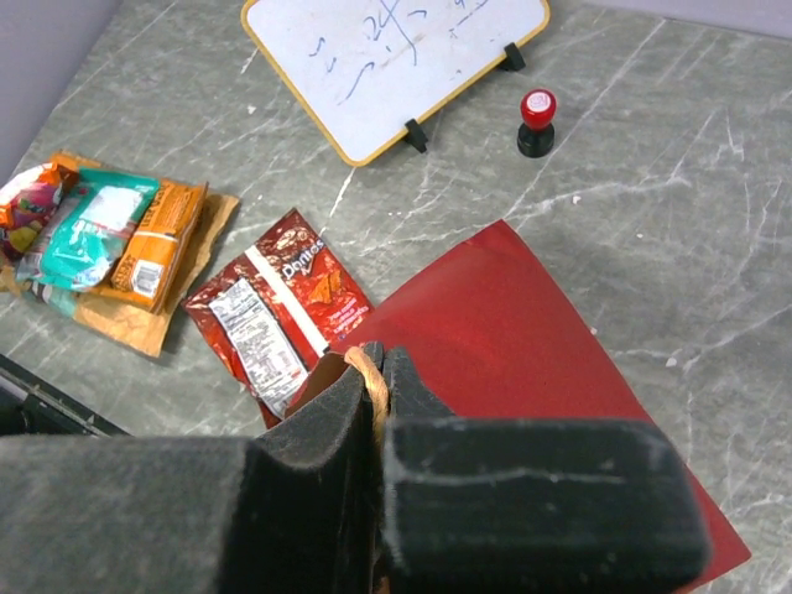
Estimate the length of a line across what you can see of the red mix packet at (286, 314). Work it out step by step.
Real size ≈ 16.7 cm
Endpoints: (226, 366), (342, 267)
Apparent size = √((342 − 226)² + (366 − 267)²) = 153 px
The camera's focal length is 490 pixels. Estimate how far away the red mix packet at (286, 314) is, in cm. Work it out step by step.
Depth = focal length × real size ÷ apparent size = 490 × 16.7 ÷ 153 = 53.5 cm
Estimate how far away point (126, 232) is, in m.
0.585
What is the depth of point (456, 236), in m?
0.548
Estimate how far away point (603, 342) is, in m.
0.487
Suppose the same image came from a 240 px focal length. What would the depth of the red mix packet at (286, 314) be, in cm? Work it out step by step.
Depth = focal length × real size ÷ apparent size = 240 × 16.7 ÷ 153 = 26.2 cm
